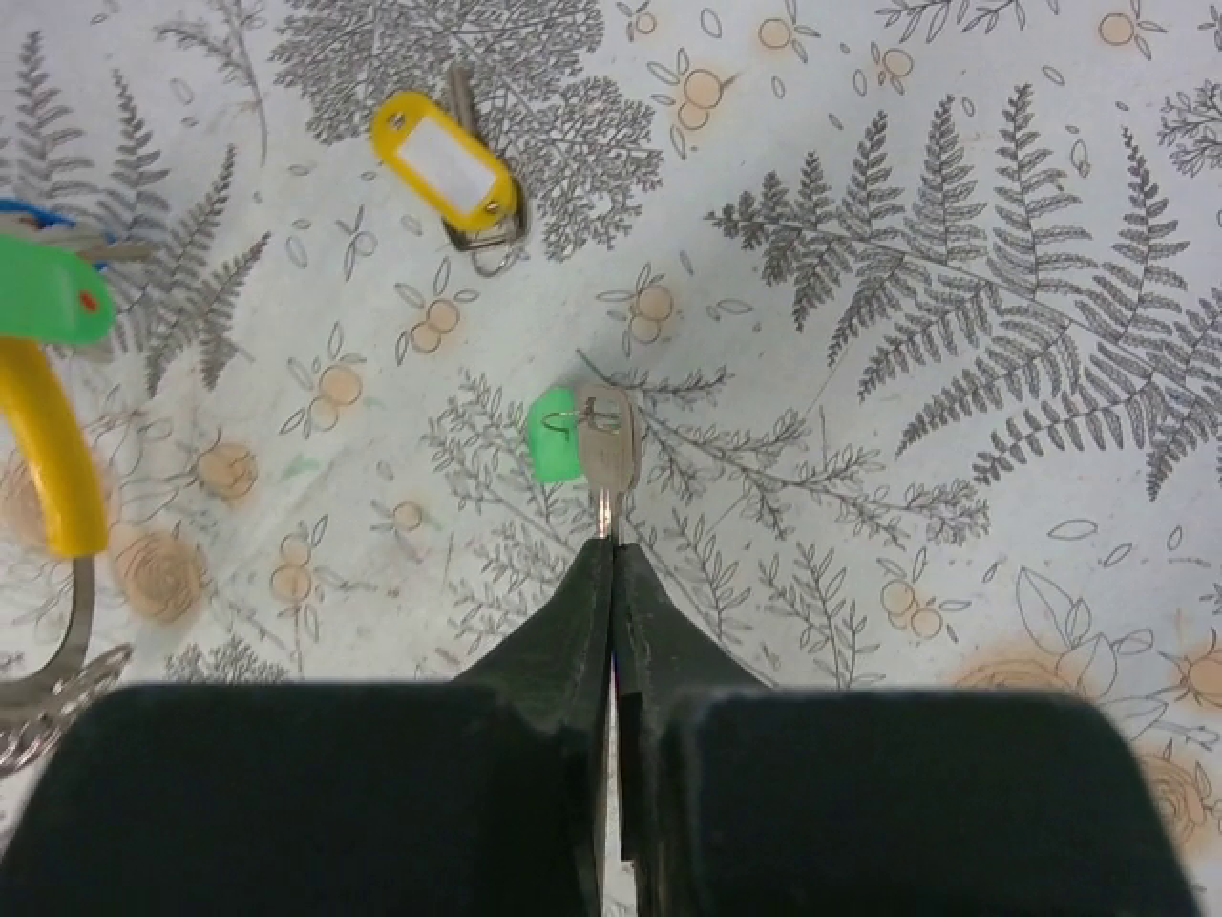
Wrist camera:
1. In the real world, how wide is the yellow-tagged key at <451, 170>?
approximately 0.021 m
